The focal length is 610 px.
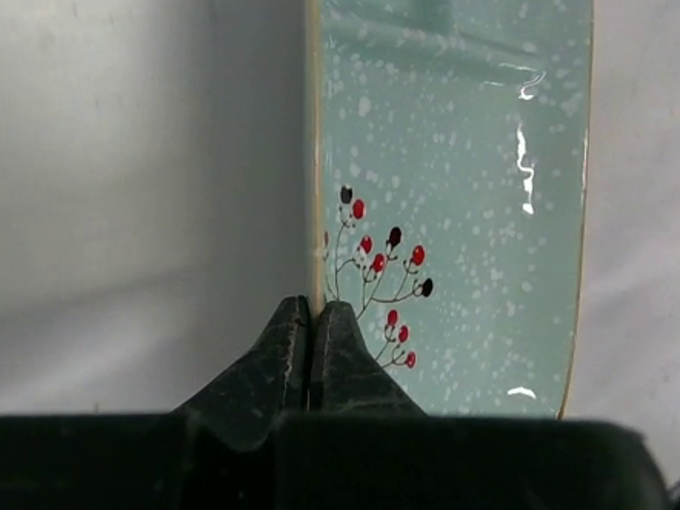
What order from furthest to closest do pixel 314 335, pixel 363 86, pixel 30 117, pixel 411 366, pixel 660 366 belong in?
pixel 660 366, pixel 411 366, pixel 363 86, pixel 30 117, pixel 314 335

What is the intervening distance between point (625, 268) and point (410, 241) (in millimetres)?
197

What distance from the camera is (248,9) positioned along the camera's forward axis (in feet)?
0.559

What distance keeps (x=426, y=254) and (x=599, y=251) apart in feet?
0.525

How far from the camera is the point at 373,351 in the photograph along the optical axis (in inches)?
7.17

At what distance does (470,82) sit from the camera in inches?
7.50

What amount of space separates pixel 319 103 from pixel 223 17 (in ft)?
0.135

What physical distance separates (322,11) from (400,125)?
0.041m

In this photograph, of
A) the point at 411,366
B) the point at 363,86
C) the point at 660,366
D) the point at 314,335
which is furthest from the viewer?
the point at 660,366

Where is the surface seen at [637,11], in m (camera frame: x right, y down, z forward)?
(0.139, -0.114, 0.277)

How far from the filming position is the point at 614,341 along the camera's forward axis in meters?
0.342

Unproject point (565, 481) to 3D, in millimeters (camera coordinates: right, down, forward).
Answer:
(12, 12, 32)

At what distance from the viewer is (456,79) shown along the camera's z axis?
18.7cm

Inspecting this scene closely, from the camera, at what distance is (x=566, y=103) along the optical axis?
21.3 cm

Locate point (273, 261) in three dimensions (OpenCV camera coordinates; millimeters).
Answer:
(-22, 2, 197)

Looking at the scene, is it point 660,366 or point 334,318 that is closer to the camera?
point 334,318

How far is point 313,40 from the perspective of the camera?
0.146 meters

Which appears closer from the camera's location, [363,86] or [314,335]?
[314,335]

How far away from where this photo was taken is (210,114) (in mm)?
172

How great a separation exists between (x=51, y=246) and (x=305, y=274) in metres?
0.081

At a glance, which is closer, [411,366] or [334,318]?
[334,318]

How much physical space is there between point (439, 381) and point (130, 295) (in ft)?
0.332

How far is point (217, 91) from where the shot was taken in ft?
0.562
